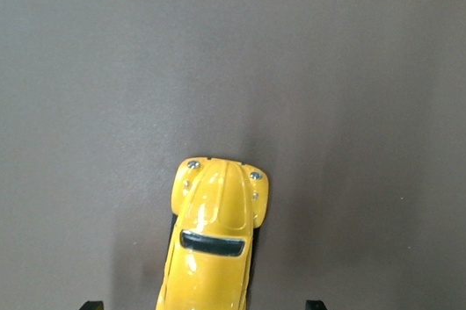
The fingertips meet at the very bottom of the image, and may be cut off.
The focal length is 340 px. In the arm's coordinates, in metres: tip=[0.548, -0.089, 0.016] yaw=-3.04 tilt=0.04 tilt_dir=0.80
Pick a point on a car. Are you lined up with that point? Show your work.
Car: at (211, 259)
Going straight down, the gripper lands at: (205, 308)
Error right in the picture ≈ 0.004 m
Error up in the picture ≈ 0.028 m
Picture right, in the arm's axes = (cos(yaw), sin(yaw)) = (cos(-3.04), sin(-3.04)) = (-0.995, -0.101)
Picture up, in the arm's axes = (-sin(yaw), cos(yaw)) = (0.101, -0.995)
Move = error right * picture right + error up * picture up = 0.004 * (-0.995, -0.101) + 0.028 * (0.101, -0.995) = (-0.001, -0.028) m
Goal = tip + move = (0.548, -0.089) + (-0.001, -0.028) = (0.547, -0.117) m
Distance to move = sqrt((-0.001)^2 + (-0.028)^2) = 0.028 m
Lined up (within 0.02 m)? 0.028 >= 0.02, so no
